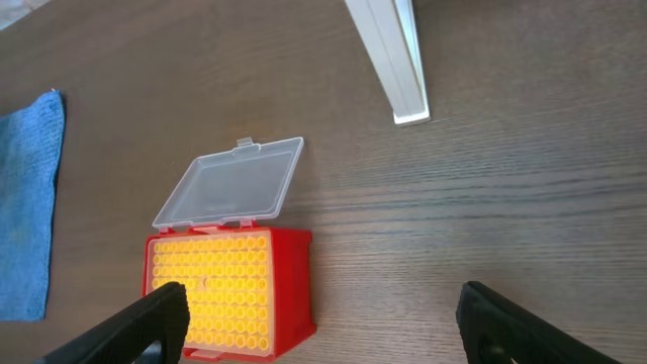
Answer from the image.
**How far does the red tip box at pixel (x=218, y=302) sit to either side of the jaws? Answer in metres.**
0.074 m to the left, roughly.

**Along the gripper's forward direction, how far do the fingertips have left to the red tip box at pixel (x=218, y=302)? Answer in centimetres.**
I'd say 9.0 cm.

